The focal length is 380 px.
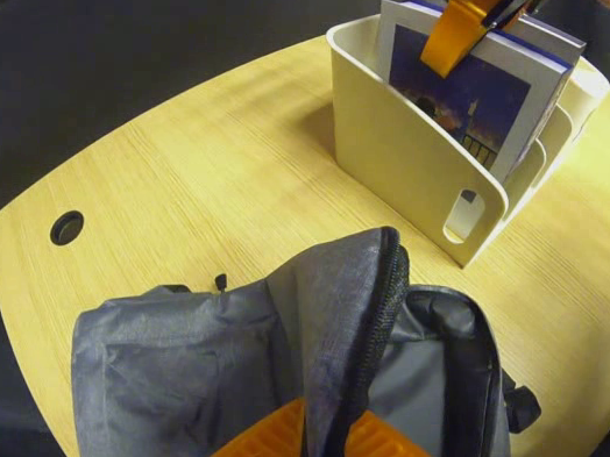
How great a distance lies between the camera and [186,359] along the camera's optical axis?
0.989 feet

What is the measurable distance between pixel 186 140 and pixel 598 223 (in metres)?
0.58

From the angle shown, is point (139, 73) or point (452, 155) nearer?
point (452, 155)

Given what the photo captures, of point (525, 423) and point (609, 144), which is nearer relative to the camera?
point (525, 423)

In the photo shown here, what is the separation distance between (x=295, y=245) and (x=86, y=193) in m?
0.32

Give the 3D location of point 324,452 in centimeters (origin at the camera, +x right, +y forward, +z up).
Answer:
(0.5, 9.1, -7.5)

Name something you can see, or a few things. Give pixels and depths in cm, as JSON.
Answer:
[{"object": "white bookshelf", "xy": [401, 149], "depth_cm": 33.1}, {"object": "blue-covered book", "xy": [470, 102], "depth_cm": 26.1}, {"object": "grey schoolbag", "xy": [179, 376], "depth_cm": 29.2}, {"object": "table", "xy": [179, 166], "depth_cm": 47.0}]

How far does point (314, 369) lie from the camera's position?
0.12 meters

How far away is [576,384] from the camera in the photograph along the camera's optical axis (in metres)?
0.28

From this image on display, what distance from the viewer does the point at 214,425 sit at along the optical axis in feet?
0.87

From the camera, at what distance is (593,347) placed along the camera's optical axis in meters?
0.30

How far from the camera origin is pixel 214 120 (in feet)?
1.69

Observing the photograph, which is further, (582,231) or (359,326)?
(582,231)

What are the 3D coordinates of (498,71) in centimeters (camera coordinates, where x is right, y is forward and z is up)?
(13.6, 22.0, 13.1)

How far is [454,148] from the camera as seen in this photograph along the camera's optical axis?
271mm

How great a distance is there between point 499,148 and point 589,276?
0.792 ft

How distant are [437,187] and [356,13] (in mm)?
534

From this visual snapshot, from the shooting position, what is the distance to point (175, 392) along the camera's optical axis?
28.2cm
